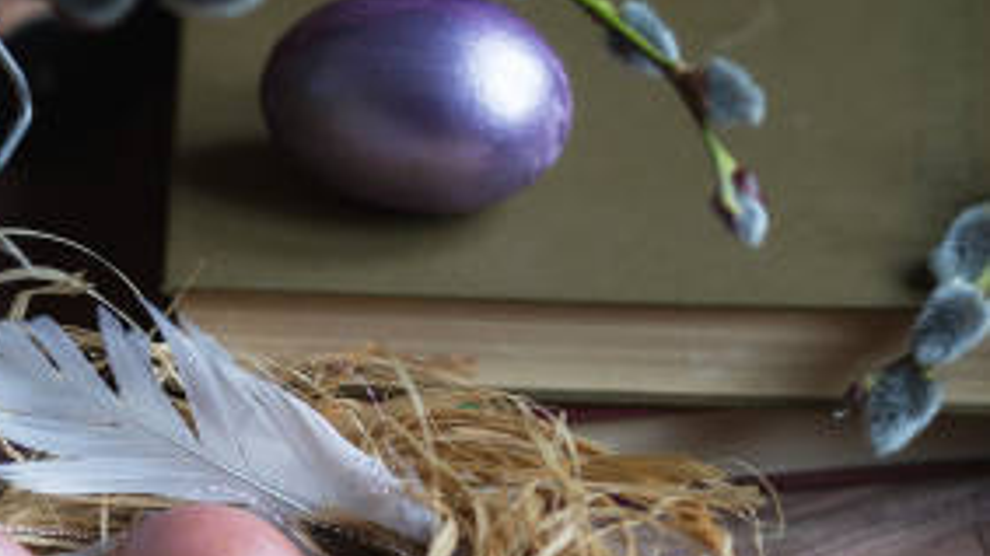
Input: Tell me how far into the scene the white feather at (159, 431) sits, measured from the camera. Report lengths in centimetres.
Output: 68.9 centimetres.
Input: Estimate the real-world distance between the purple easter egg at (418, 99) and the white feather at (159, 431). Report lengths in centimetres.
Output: 8.9 centimetres.
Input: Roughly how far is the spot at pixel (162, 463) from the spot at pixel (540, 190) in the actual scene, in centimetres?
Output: 11.4 centimetres.
